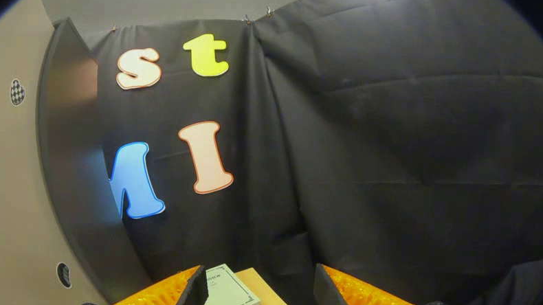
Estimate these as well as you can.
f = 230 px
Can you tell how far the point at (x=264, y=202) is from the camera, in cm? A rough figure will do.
I'd say 89 cm.
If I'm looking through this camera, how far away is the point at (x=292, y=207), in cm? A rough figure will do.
Its depth is about 87 cm.
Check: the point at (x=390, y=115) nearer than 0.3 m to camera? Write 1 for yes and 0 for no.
0
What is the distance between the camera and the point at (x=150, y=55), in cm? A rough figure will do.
I'd estimate 75 cm.
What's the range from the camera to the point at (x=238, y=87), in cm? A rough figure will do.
94 cm from the camera.
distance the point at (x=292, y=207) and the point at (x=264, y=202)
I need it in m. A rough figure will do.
Best guess: 0.12 m.
